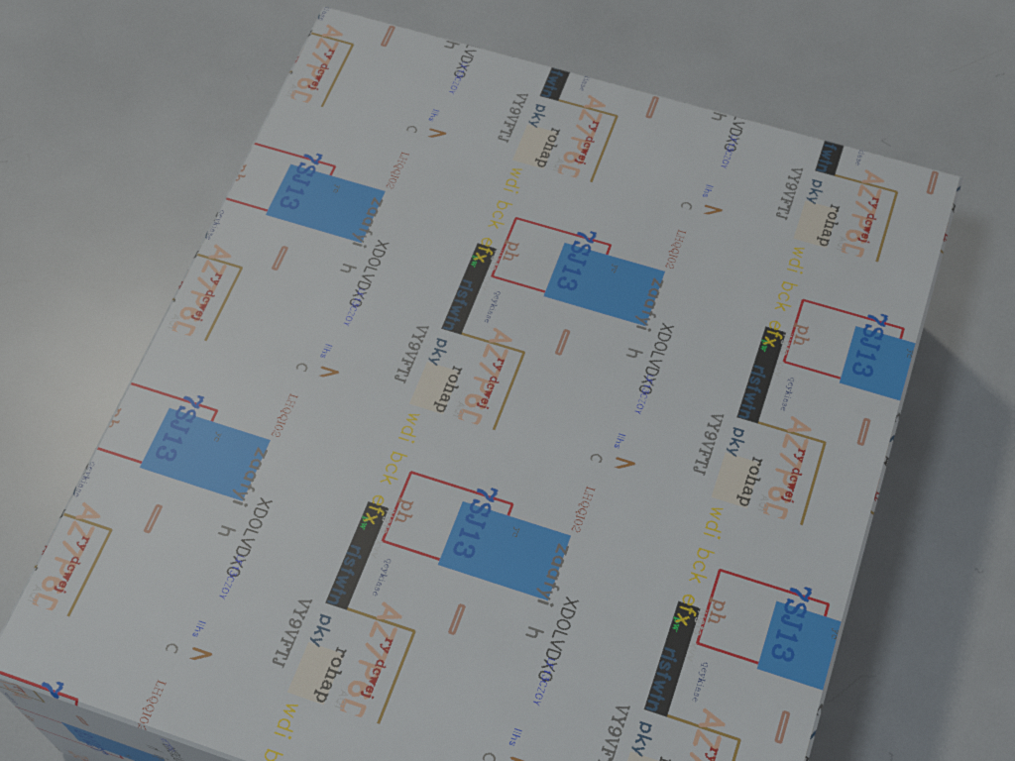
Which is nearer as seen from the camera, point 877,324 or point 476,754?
point 476,754

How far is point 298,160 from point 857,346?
0.135 meters

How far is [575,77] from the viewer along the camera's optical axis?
387 mm

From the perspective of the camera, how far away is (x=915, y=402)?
0.416m

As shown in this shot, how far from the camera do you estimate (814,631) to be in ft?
1.056

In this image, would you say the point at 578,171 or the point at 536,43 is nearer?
the point at 578,171

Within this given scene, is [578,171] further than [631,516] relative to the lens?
Yes

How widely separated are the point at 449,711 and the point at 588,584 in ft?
0.125

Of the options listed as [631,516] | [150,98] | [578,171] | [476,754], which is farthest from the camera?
[150,98]

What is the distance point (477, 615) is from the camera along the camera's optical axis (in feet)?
1.065

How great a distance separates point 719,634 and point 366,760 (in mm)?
74

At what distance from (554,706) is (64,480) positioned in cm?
15.8

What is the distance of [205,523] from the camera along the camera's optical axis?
335 mm

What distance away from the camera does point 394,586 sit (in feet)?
1.075

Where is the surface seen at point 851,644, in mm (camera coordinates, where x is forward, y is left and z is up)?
(386, -82, -63)

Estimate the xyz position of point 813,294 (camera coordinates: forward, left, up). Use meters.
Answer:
(0.358, -0.068, 0.019)

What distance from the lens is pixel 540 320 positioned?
0.356 meters

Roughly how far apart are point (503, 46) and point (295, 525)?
192 millimetres

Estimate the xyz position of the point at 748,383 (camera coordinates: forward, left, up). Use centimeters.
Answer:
(34.8, -5.2, -0.1)

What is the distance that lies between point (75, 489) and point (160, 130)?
0.153 meters

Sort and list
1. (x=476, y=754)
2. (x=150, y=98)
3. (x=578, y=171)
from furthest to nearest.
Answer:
(x=150, y=98) → (x=578, y=171) → (x=476, y=754)

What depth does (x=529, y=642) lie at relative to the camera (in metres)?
0.322

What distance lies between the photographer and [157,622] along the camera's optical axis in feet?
1.066
